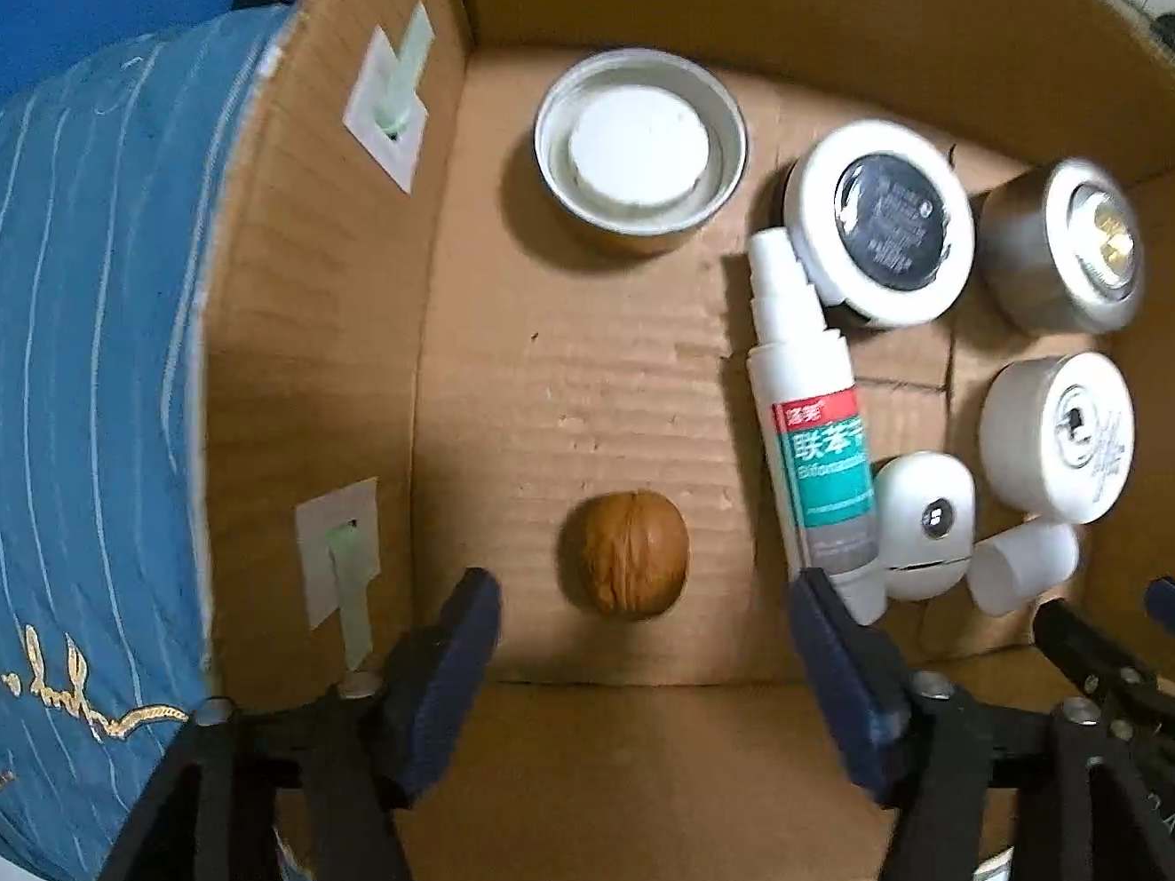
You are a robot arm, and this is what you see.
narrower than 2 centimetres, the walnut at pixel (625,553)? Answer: no
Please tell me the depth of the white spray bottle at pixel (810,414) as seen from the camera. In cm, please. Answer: approx. 15.3 centimetres
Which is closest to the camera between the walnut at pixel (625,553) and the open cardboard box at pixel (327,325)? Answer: the open cardboard box
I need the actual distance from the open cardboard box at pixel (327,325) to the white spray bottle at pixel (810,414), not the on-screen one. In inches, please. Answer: approx. 5.1 inches
